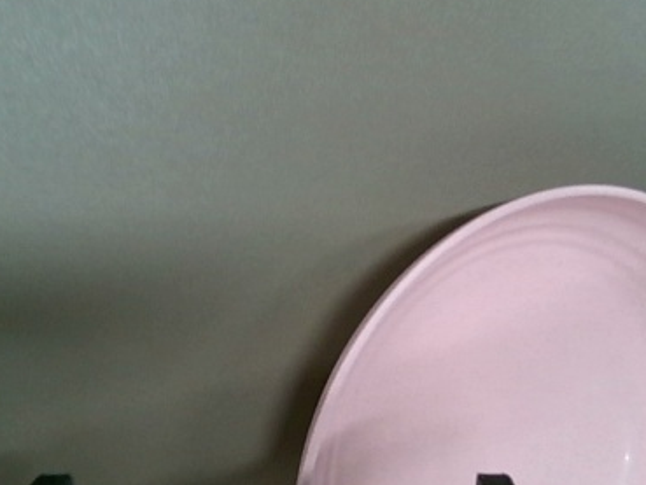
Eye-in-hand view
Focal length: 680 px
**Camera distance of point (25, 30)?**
17 cm

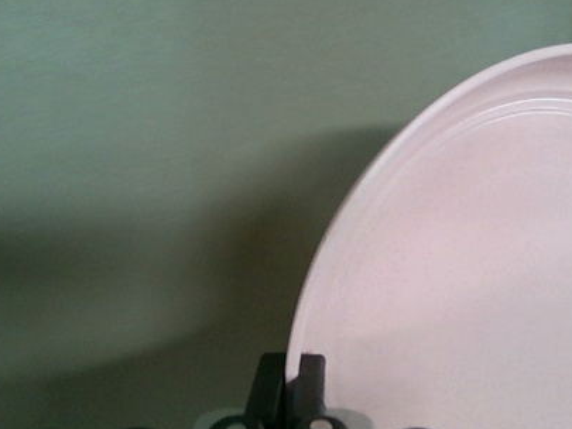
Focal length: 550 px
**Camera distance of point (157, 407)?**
23 cm

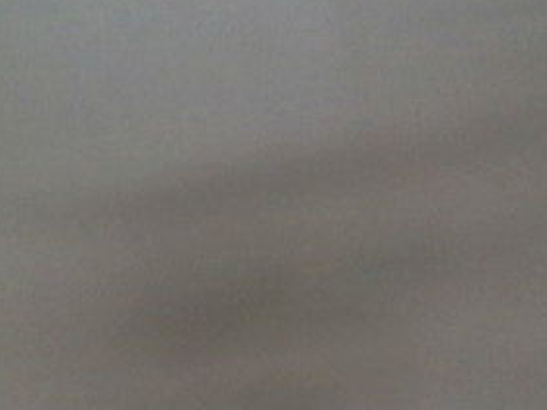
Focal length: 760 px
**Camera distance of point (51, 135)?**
58 cm

